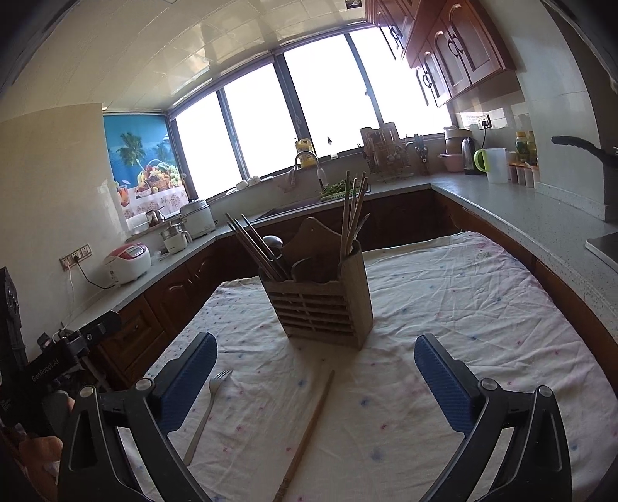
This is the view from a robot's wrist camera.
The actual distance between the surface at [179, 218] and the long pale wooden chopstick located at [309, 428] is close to 203 cm.
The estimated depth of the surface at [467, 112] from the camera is 124 cm.
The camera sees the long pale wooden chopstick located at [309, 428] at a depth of 23 cm.
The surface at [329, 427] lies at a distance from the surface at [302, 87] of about 226 cm.
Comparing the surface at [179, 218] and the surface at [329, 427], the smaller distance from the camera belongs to the surface at [329, 427].
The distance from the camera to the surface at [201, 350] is 9 cm.
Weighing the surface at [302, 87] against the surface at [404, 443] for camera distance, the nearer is the surface at [404, 443].
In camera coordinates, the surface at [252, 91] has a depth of 175 cm.
